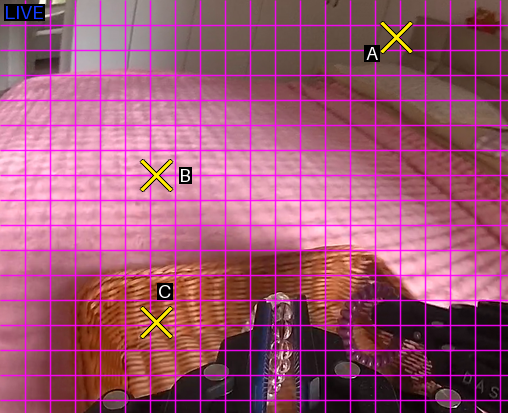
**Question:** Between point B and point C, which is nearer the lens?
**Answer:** point C

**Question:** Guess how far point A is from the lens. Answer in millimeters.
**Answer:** 2007

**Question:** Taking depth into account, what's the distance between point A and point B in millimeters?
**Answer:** 2270

